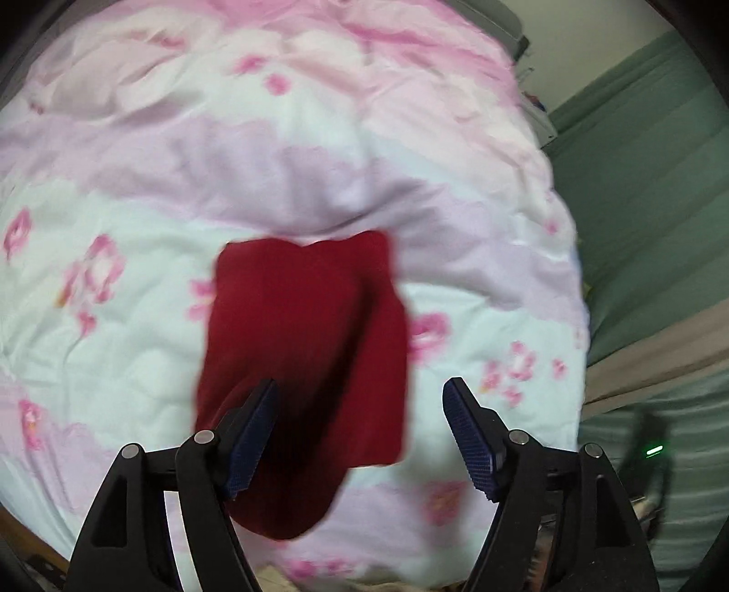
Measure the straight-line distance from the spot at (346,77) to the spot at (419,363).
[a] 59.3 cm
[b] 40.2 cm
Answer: b
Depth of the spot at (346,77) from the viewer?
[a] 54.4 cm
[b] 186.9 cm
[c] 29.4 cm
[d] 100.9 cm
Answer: c
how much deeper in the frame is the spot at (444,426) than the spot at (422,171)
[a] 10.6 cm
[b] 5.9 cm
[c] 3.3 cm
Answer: b
